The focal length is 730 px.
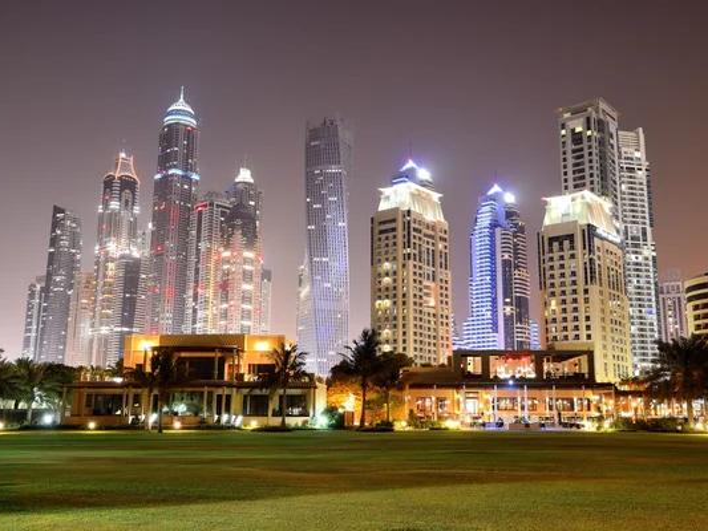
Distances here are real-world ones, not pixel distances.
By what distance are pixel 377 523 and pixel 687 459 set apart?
68.7 ft

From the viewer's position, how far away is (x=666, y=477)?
68.6 feet

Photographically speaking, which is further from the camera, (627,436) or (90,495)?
(627,436)

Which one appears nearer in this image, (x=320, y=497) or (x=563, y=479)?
(x=320, y=497)

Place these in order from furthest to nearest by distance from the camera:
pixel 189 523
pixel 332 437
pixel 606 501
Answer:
pixel 332 437 > pixel 606 501 > pixel 189 523

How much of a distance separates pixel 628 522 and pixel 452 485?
625 cm

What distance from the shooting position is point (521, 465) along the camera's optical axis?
25162mm

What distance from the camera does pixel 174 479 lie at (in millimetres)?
19968

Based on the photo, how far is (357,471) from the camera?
894 inches

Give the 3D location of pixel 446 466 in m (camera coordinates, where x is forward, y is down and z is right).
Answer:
(24.44, 6.75, 3.12)

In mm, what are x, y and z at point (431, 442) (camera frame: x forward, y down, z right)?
(45118, 10981, 4772)

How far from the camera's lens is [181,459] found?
28.3 m

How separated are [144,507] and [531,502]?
7877 millimetres

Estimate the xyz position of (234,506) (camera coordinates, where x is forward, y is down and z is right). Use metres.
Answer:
(14.73, 4.85, -2.41)

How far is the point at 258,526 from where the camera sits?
40.7 ft

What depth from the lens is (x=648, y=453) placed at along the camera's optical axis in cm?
3345

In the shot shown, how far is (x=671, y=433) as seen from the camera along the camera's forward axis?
71.6m

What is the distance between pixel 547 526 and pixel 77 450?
2820cm

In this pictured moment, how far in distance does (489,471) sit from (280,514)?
10420 millimetres

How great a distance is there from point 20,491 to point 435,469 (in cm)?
1218

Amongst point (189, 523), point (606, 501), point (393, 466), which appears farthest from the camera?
point (393, 466)

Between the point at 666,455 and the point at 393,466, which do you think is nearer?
the point at 393,466

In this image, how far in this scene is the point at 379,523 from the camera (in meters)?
12.5
